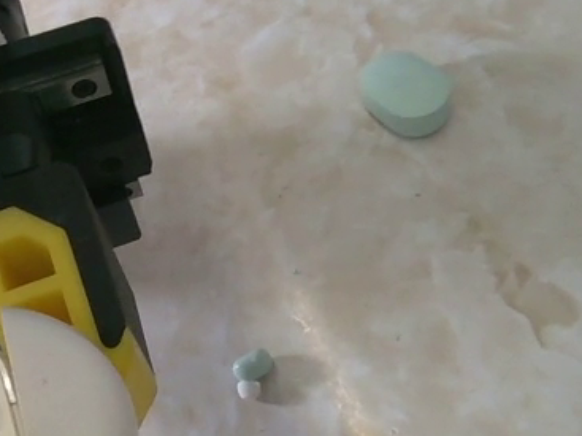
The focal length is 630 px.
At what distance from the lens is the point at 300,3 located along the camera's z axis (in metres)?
0.48

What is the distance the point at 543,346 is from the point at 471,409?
1.84 inches

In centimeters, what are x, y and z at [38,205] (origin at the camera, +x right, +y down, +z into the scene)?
(-5.1, -0.3, 12.0)

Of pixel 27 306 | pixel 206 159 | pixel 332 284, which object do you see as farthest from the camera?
pixel 206 159

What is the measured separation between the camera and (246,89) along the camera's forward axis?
0.45 meters

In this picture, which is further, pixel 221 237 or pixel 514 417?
pixel 221 237

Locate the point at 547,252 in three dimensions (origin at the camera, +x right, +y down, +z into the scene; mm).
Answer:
(131, 19, 341)

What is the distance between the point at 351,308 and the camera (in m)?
0.35

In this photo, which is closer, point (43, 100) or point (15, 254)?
point (15, 254)

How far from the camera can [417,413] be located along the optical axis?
312 mm

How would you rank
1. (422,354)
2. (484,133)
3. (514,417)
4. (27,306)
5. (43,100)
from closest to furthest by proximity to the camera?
(27,306)
(43,100)
(514,417)
(422,354)
(484,133)

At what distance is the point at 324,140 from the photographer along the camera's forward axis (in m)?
0.41

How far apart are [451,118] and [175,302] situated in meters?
0.20

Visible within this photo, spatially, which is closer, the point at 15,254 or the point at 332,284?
the point at 15,254

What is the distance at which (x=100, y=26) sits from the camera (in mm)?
140

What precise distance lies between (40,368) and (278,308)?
266mm

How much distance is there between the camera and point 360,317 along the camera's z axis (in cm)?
34.3

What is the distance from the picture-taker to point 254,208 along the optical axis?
0.40 m

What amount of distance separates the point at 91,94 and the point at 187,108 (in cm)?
31.5

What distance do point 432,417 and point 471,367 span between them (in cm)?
3.2

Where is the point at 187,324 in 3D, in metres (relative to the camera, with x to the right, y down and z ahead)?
(-0.061, 0.063, 0.363)

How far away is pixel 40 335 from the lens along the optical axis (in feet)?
0.33

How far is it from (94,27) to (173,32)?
0.38 m
